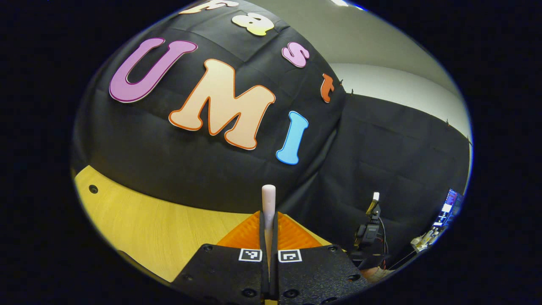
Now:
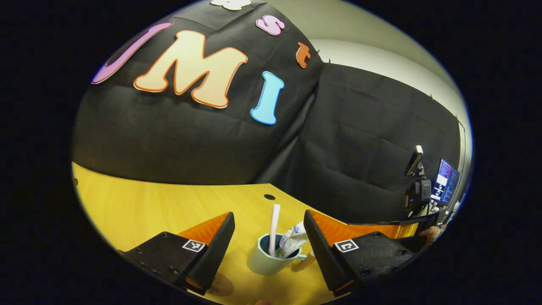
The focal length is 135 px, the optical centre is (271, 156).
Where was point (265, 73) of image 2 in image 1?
[291, 113]
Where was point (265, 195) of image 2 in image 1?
hidden
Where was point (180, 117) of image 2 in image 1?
[213, 155]
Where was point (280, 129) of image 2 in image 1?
[302, 167]
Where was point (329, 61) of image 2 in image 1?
[352, 91]
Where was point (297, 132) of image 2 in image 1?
[317, 168]
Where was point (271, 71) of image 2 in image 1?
[297, 111]
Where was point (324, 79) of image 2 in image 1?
[347, 112]
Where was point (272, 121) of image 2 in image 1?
[295, 161]
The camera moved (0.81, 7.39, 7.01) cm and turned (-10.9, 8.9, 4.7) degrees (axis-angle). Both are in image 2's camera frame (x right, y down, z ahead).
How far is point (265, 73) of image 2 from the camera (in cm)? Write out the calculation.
Same point in image 1: (291, 113)
Lens distortion: too large to triangulate
Estimated depth: about 52.4 cm
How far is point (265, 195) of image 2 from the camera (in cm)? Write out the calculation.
Same point in image 1: hidden, so can't triangulate
Estimated depth: about 61.1 cm
